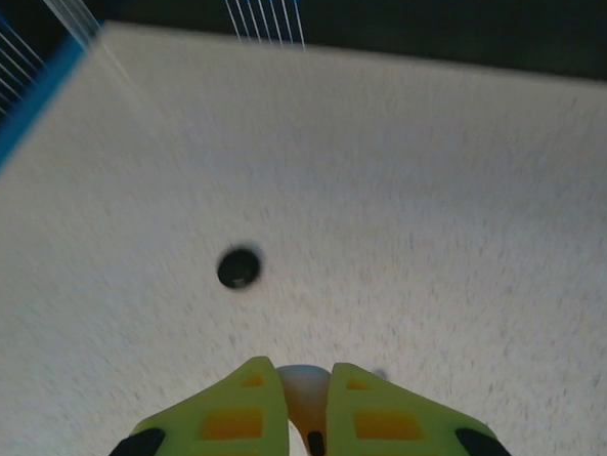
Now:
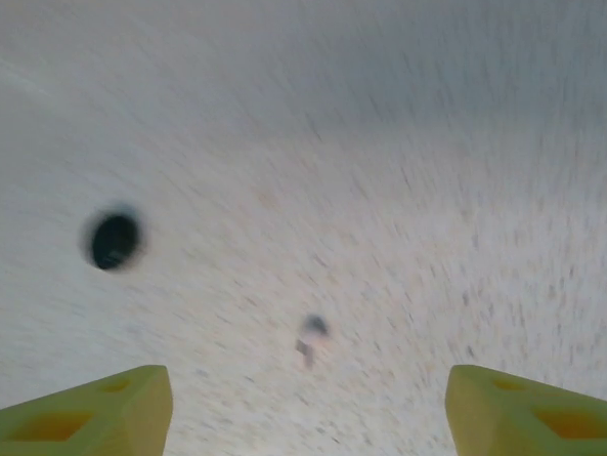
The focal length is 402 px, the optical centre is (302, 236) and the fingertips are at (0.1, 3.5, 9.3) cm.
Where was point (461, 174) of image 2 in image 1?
[504, 307]
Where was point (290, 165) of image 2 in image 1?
[387, 260]
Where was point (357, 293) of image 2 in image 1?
[416, 363]
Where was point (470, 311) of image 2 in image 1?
[492, 397]
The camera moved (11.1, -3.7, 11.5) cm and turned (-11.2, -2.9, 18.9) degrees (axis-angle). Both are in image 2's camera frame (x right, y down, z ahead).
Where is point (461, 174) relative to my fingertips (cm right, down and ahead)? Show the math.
Same point in image 1: (504, 307)
Lens distortion: small
Corrected for the turn = (504, 307) rotated by (11.2, 2.9, -18.9) degrees = (530, 156)
Parallax in x = 530 − 461 = 69 px
Pixels from centre = 530 − 302 = 228 px
Depth = (focal length × move right − pixels from centre × move ahead) / parallax = (402 × 11.1 − 228 × 11.5) / 69 = (4462.2 − 2622) / 69 = 1840.2 / 69 = 26.7 cm
Right of the camera = (x − centre x) × depth / focal length = (461 − 302) × 26.7 / 402 = 10.6 cm
Down from the camera = (y − centre y) × depth / focal length = (174 − 236) × 26.7 / 402 = -4.1 cm
Offset = (right, down, depth) − fingertips = (10.6, -4.1, 26.7) − (0.1, 3.5, 9.3) = (10.5, -7.6, 17.4) cm
Is that point where the fingertips would close? no
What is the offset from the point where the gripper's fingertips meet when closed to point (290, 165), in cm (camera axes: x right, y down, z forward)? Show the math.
Same point in image 1: (387, 260)
Lens distortion: small
Corrected for the turn = (387, 260) rotated by (11.2, 2.9, -18.9) degrees = (400, 149)
Parallax in x = 400 − 290 = 110 px
Pixels from centre = 400 − 302 = 98 px
Depth = (focal length × move right − pixels from centre × move ahead) / parallax = (402 × 11.1 − 98 × 11.5) / 110 = (4462.2 − 1127) / 110 = 3335.2 / 110 = 30.3 cm
Right of the camera = (x − centre x) × depth / focal length = (290 − 302) × 30.3 / 402 = -0.9 cm
Down from the camera = (y − centre y) × depth / focal length = (165 − 236) × 30.3 / 402 = -5.4 cm
Offset = (right, down, depth) − fingertips = (-0.9, -5.4, 30.3) − (0.1, 3.5, 9.3) = (-1.0, -8.9, 21.0) cm
Is that point where the fingertips would close? no
